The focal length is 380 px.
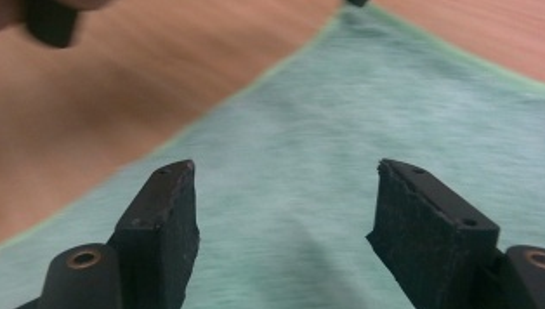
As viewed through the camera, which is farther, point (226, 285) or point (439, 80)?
point (439, 80)

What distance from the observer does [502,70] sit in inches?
8.11

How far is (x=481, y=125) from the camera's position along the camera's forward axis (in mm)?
180

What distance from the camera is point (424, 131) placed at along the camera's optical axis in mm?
180

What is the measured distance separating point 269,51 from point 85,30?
13.8 centimetres

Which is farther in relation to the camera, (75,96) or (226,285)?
(75,96)

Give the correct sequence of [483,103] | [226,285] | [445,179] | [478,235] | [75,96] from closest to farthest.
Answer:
[478,235]
[226,285]
[445,179]
[483,103]
[75,96]

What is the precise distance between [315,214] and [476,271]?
0.290 ft

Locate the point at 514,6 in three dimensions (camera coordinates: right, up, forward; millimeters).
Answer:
(152, 93, 247)

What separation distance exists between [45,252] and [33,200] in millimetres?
31

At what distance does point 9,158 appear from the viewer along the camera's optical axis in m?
0.185

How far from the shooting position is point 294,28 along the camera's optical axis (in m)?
0.246

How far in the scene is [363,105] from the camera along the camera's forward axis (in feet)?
0.638

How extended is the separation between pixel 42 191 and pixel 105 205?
0.034 meters

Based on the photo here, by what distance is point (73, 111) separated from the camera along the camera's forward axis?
0.675 feet

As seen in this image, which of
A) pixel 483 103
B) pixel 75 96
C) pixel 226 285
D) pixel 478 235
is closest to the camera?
pixel 478 235

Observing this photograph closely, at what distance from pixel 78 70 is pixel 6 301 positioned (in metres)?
0.146

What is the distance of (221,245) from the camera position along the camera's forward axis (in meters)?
0.146

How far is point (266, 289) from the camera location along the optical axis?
134mm

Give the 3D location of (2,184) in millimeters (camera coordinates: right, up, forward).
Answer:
(-130, -15, 173)

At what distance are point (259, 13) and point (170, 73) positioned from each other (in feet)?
0.268

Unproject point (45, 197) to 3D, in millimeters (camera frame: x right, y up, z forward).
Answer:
(-104, -20, 167)

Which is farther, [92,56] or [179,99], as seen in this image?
[92,56]
